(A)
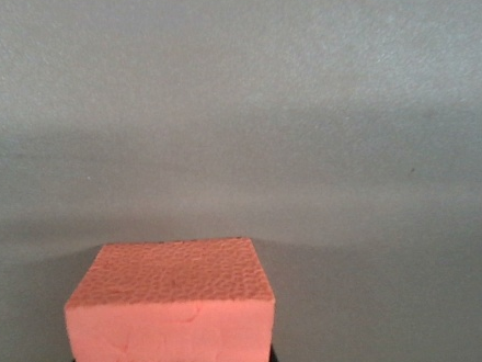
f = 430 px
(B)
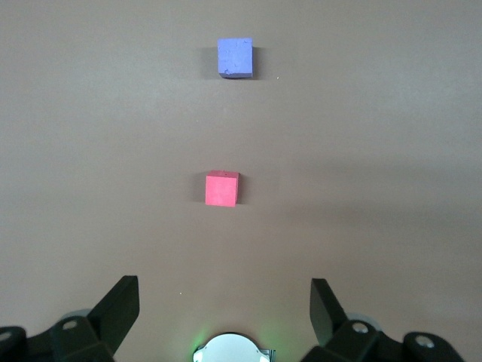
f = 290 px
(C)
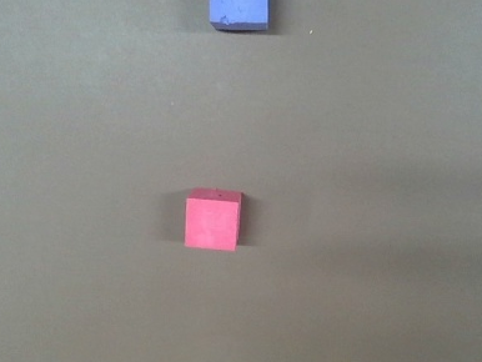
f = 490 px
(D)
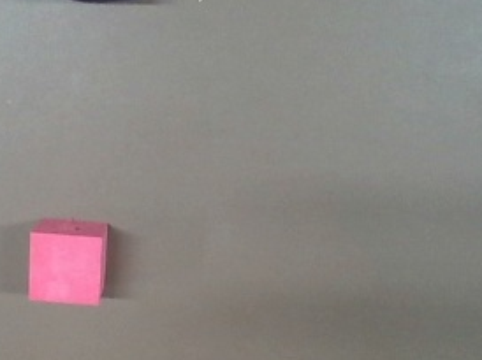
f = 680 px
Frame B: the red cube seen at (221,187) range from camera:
574 millimeters
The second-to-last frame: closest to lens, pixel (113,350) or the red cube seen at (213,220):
The red cube seen at (213,220)
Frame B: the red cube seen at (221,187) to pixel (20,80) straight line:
477 millimeters
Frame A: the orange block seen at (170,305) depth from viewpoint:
116 millimeters
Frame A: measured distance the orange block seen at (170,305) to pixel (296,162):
79 millimeters
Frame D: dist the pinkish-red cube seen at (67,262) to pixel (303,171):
222 millimeters
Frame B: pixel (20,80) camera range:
602 millimeters
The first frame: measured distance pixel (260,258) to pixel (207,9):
96 millimeters
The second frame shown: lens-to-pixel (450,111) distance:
578 millimeters
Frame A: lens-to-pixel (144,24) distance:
154 millimeters
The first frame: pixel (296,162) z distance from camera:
169 millimeters
